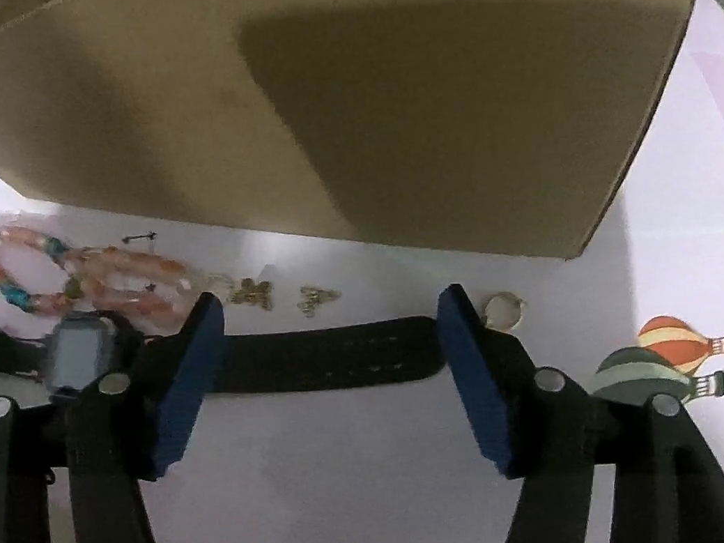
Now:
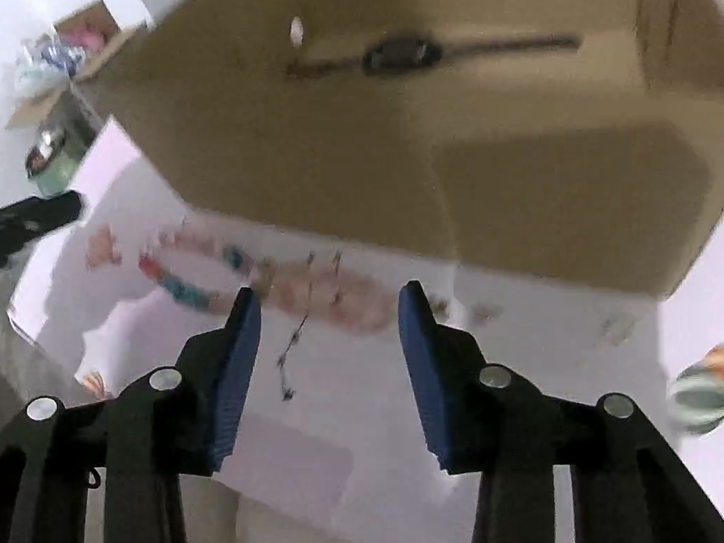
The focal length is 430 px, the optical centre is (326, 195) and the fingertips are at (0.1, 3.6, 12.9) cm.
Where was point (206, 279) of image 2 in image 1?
[37, 278]
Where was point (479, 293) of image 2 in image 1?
[335, 270]
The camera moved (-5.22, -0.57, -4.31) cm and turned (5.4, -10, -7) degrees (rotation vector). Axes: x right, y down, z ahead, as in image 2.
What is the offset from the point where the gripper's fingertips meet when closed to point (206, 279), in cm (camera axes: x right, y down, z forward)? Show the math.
Match in image 1: (37, 278)
Lens distortion: too large to triangulate
Depth ≈ 24.6 cm
Right of the camera ≈ -7.2 cm
Down from the camera ≈ 5.0 cm
From the fingertips = (right, down, depth) - fingertips = (-7.2, 5.0, 24.6) - (0.1, 3.6, 12.9) = (-7.3, 1.4, 11.7) cm
Between the fingers? no
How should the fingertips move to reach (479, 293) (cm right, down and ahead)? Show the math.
Match in image 1: (335, 270)
Lens distortion: too large to triangulate
Depth ≈ 18.1 cm
Right of the camera ≈ 6.8 cm
Down from the camera ≈ 4.4 cm
From the fingertips = (right, down, depth) - fingertips = (6.8, 4.4, 18.1) - (0.1, 3.6, 12.9) = (6.7, 0.8, 5.2) cm
Between the fingers? no
